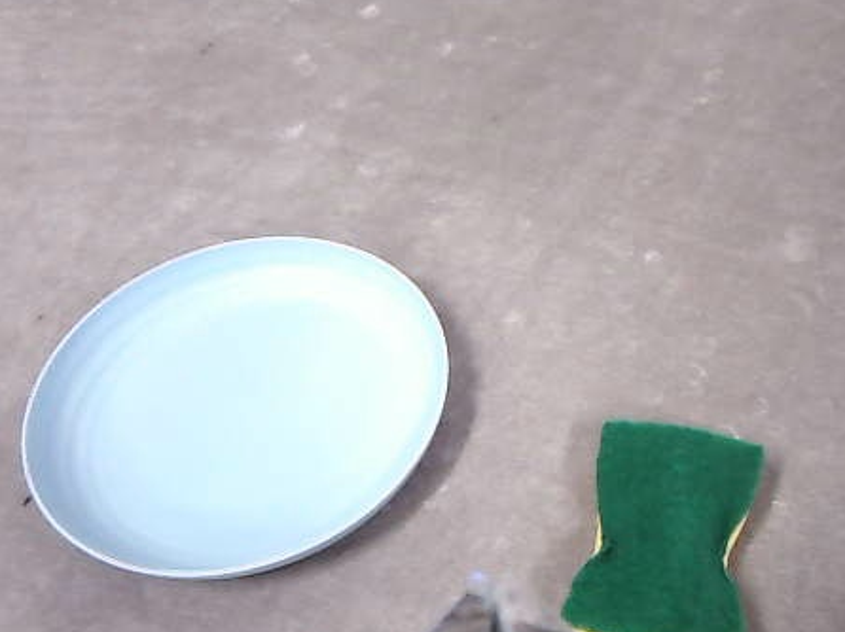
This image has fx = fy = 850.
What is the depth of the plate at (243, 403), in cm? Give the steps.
Actual span: about 19.6 cm
Edge pixels: (40, 506), (433, 310)
Span in pixels = sqrt((433 - 40)^2 + (506 - 310)^2) = 439 px
Distance = focal length * actual span / span in pixels = 850 * 19.6 / 439 = 37.9 cm
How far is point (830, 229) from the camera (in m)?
0.462
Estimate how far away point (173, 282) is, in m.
0.446
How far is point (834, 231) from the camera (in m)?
0.461
